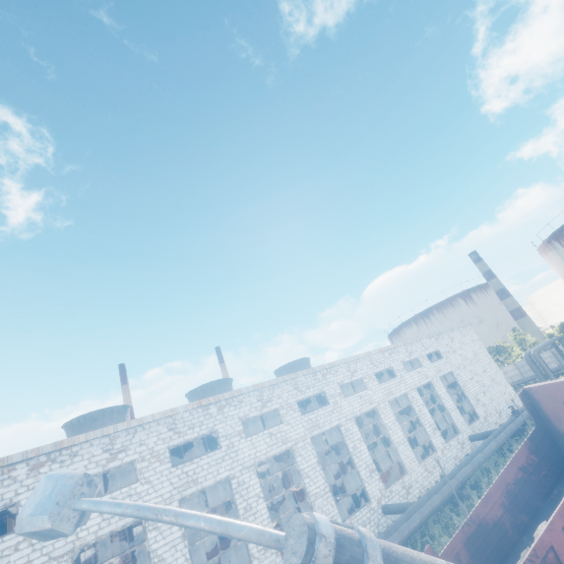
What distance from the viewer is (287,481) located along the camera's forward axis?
37008 millimetres

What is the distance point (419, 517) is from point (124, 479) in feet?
86.9

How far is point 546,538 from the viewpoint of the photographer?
708 centimetres

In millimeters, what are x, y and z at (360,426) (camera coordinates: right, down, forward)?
(11531, 21342, 45471)

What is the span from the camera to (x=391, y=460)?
27.7 meters

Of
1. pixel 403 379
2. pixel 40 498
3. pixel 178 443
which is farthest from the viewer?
pixel 403 379

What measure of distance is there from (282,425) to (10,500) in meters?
13.7

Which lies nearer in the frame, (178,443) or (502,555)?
(502,555)

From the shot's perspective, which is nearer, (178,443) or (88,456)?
(88,456)

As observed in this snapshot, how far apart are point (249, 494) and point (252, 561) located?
2.87 metres

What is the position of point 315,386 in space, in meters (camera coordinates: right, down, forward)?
(2.61, 8.17, 24.11)

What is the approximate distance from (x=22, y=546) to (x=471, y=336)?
148 ft

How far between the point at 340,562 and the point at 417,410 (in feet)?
101

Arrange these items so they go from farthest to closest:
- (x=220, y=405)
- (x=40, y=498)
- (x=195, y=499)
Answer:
(x=195, y=499) → (x=220, y=405) → (x=40, y=498)

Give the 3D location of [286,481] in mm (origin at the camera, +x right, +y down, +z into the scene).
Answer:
(638, 23741, 36949)

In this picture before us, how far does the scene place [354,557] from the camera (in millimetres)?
1511

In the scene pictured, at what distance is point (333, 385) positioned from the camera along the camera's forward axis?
82.0ft

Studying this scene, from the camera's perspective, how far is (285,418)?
70.2ft

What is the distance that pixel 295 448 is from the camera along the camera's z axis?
20588 mm

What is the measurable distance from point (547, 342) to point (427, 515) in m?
35.9

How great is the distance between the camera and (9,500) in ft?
43.9

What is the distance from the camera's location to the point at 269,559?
16.5 metres

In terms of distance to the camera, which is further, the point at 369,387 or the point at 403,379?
the point at 403,379
